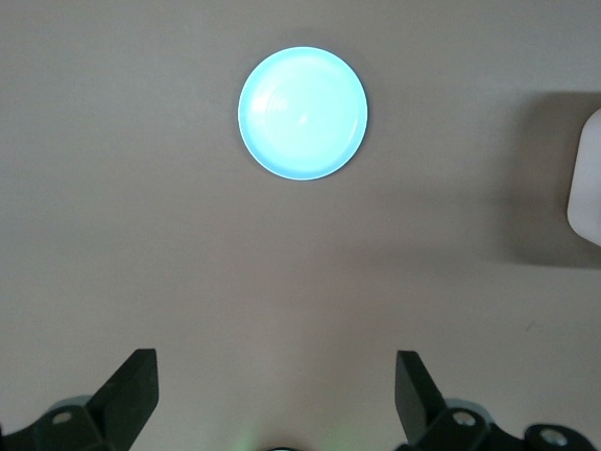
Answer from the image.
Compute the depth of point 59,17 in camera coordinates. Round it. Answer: That's 23 in.
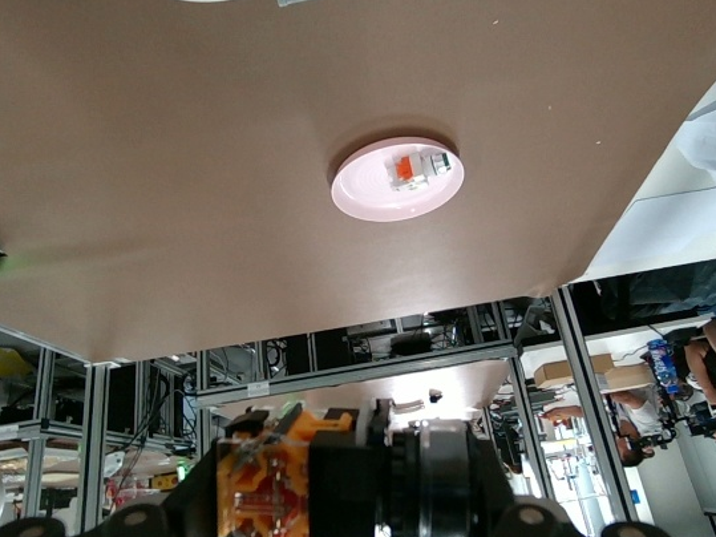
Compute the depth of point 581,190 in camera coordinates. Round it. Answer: That's 31 in.
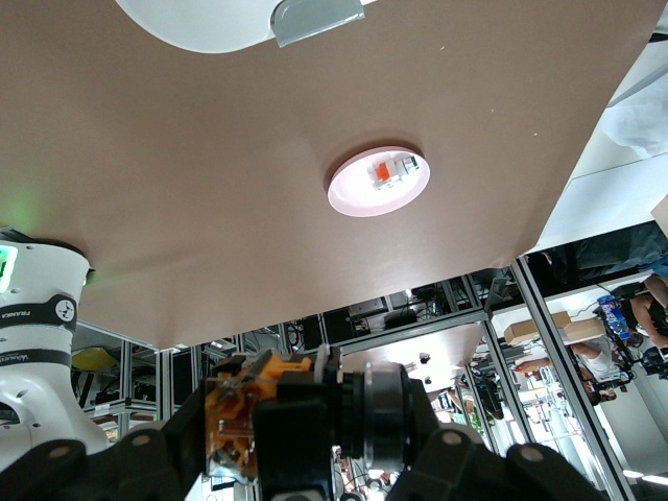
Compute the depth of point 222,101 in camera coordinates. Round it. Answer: That's 20 in.
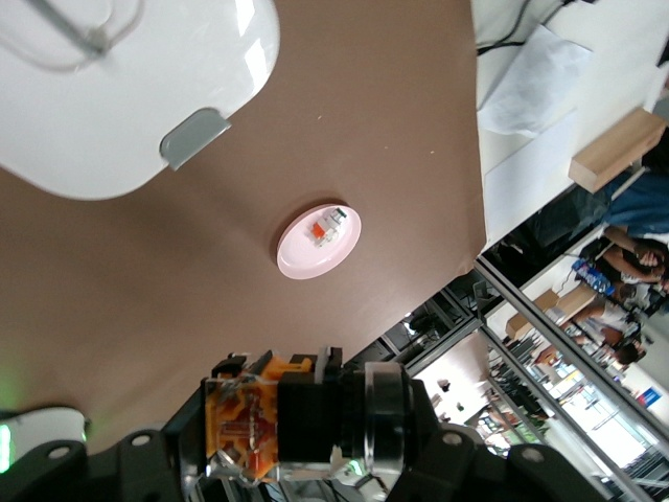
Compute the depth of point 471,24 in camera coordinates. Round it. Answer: That's 25 in.
